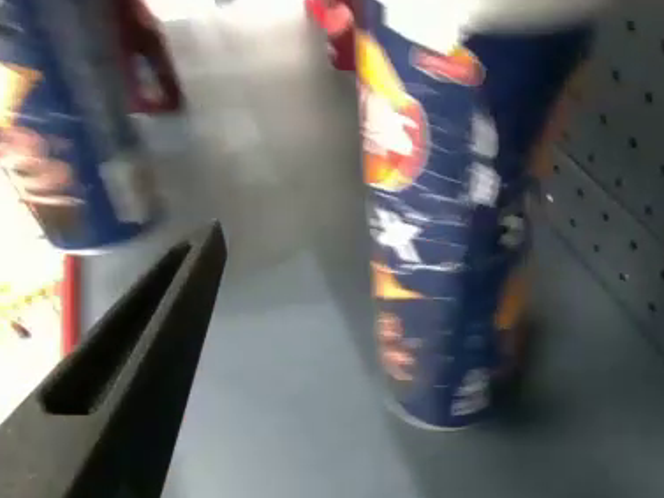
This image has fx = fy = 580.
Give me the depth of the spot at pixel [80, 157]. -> Close to 11.0 inches.
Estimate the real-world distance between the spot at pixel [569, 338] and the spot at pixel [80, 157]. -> About 10.8 inches apart.
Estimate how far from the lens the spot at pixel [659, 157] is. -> It's roughly 10.4 inches from the lens.
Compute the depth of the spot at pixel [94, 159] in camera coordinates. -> It's 11.1 inches away.
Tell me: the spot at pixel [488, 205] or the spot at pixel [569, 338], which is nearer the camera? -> That would be the spot at pixel [488, 205].
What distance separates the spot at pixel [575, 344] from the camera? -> Depth: 12.7 inches.
